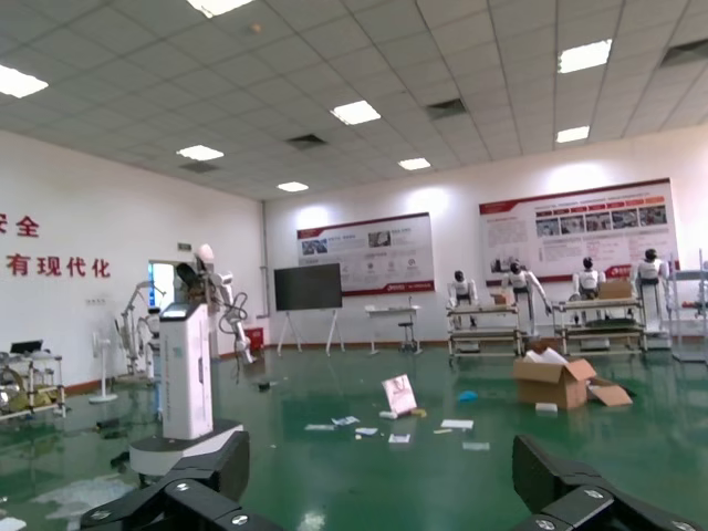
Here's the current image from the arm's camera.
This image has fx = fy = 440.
Range to the spot at pixel [4, 336] in m?
roughly 5.2 metres

Give me the range from the camera to the spot at pixel [124, 39]. Give it in m.
roughly 3.8 metres

What distance is there between the spot at pixel [378, 170] and the spot at pixel [124, 39] in m?
roughly 4.8 metres

Give me the depth of the spot at pixel [157, 217]. Give it in m.
roughly 7.3 metres

How far is the spot at pixel [23, 328] from where the picture was taken in m?
roughly 5.4 metres

How much is the distance from the spot at pixel [75, 176] to the spot at pixel [23, 328] in m?
roughly 2.2 metres

Which one's further back, the spot at pixel [75, 176] or the spot at pixel [378, 170]?
the spot at pixel [378, 170]

